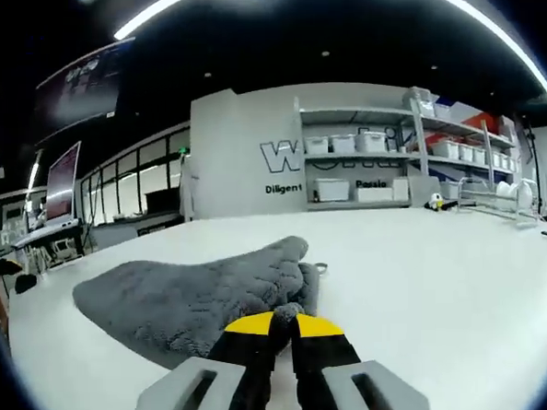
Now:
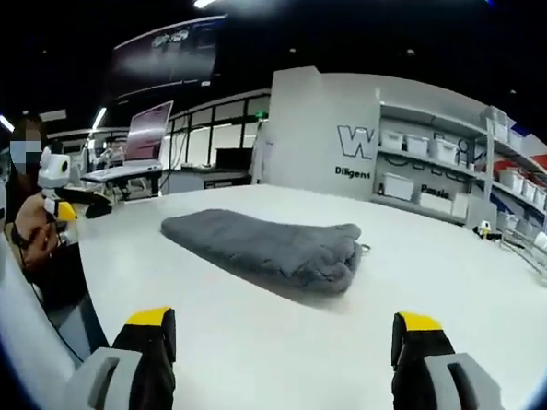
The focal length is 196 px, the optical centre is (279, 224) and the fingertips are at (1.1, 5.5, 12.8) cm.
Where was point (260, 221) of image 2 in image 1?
[176, 267]
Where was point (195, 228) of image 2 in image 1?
[104, 292]
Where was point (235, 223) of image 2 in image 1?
[147, 277]
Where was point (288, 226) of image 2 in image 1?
[216, 263]
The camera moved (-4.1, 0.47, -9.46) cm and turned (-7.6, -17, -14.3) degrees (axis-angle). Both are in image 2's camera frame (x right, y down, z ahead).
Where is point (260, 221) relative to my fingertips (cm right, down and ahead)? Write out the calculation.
Match in image 1: (176, 267)
Lens distortion: too large to triangulate
Depth by eye ≈ 38.0 cm
Right of the camera = (x − centre x) × depth / focal length = (260 − 279) × 38.0 / 196 = -3.7 cm
Down from the camera = (y − centre y) × depth / focal length = (221 − 224) × 38.0 / 196 = -0.6 cm
Offset = (right, down, depth) − fingertips = (-3.7, -0.6, 38.0) − (1.1, 5.5, 12.8) = (-4.8, -6.1, 25.2) cm
Would the fingertips close on that exact spot? no
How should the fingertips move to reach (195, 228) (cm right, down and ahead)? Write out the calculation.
Match in image 1: (104, 292)
Lens distortion: too large to triangulate
Depth by eye ≈ 32.4 cm
Right of the camera ≈ -14.9 cm
Down from the camera ≈ 0.6 cm
Offset = (right, down, depth) − fingertips = (-14.9, 0.6, 32.4) − (1.1, 5.5, 12.8) = (-16.0, -4.9, 19.6) cm
Would the fingertips close on that exact spot? no
